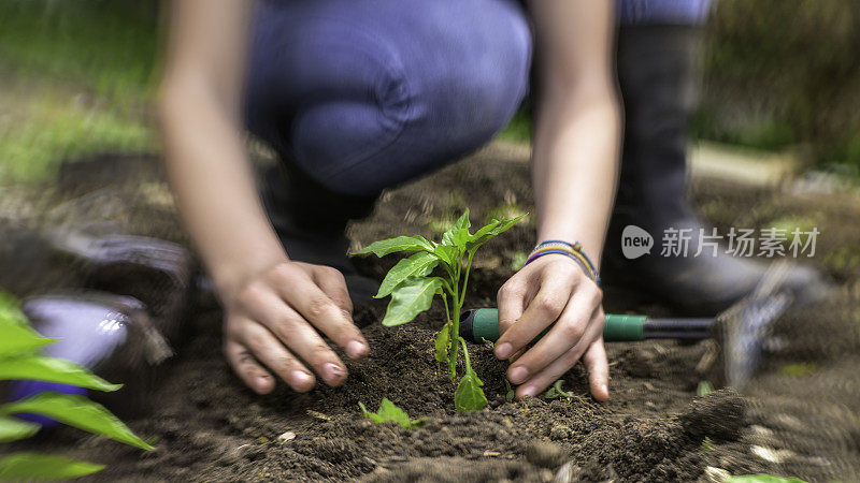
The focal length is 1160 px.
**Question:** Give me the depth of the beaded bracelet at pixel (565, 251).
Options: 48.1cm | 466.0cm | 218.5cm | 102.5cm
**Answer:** 102.5cm

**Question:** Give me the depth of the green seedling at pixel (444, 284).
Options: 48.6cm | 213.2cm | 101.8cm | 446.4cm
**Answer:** 101.8cm

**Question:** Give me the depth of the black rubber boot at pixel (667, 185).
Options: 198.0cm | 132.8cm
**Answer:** 132.8cm

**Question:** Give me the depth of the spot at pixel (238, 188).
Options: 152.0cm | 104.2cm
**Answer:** 104.2cm

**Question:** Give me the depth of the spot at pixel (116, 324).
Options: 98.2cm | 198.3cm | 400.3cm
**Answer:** 98.2cm

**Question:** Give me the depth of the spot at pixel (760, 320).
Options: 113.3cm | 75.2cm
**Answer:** 113.3cm

